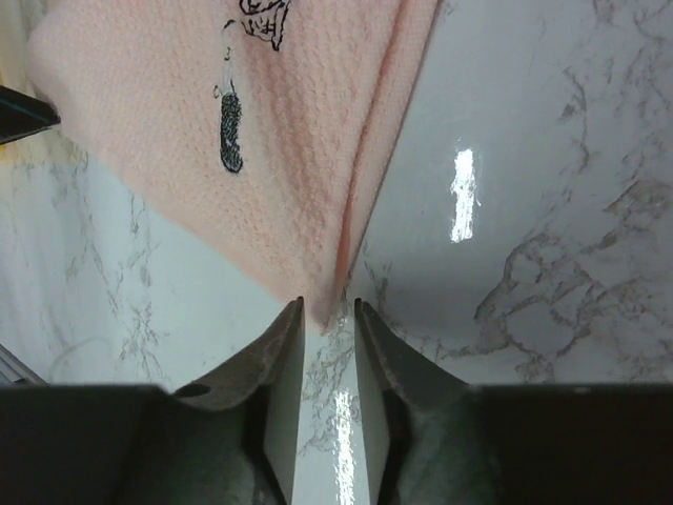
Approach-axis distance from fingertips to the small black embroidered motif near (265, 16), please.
74 mm.
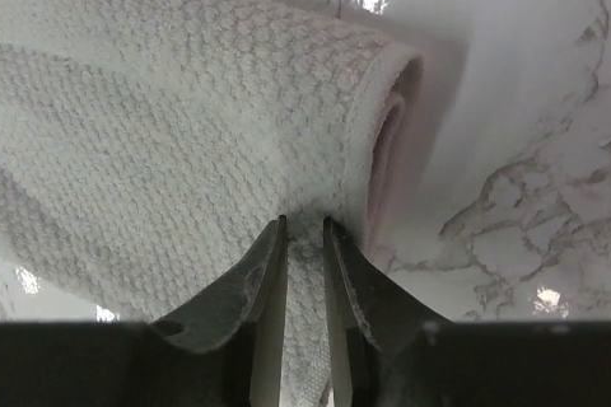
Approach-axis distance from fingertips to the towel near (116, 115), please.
55 mm.
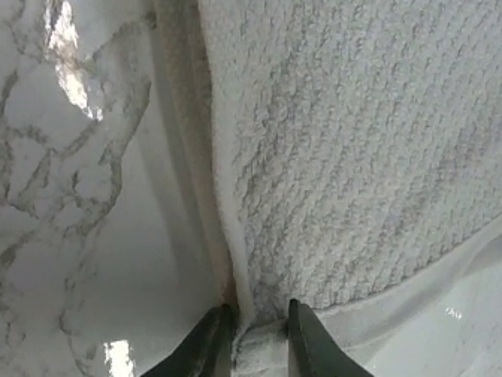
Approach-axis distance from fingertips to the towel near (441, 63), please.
52 mm.
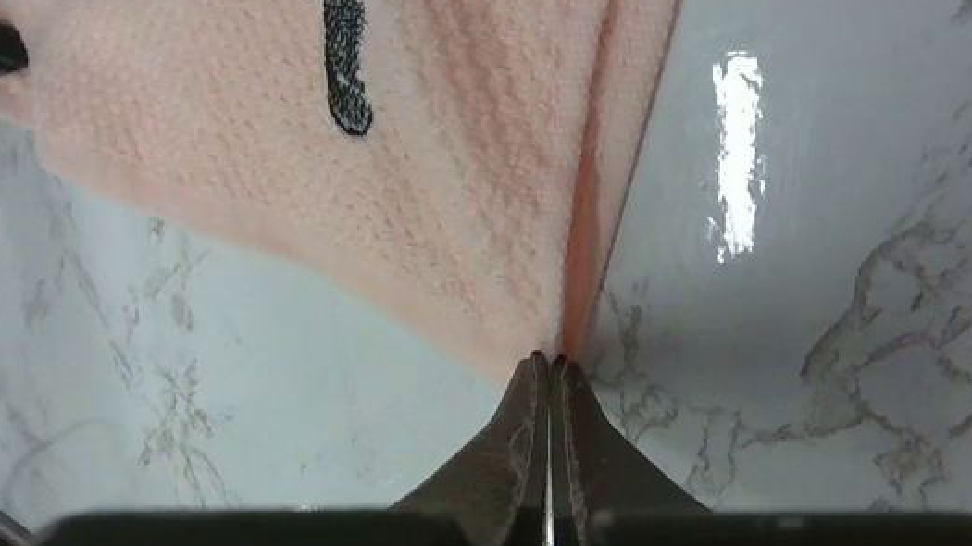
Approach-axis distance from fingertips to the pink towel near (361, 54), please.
52 mm.
